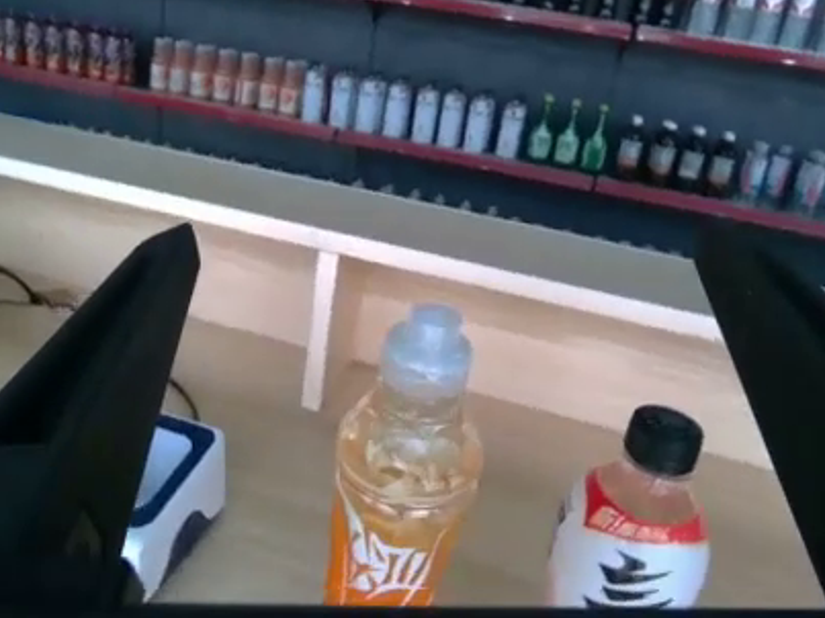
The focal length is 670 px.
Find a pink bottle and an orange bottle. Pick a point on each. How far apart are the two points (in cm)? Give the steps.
Pink bottle: at (631, 537), depth ≈ 26.1 cm
Orange bottle: at (406, 475), depth ≈ 27.9 cm
Gap in the image plane ≈ 8.9 cm
Depth gap = 27.9 − 26.1 = 1.8 cm
Total distance = √(gap in the image plane² + depth gap²) = √(8.9² + 1.8²) = 9.1 cm
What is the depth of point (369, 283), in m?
0.64
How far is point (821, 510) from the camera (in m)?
0.09
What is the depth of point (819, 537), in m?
0.09
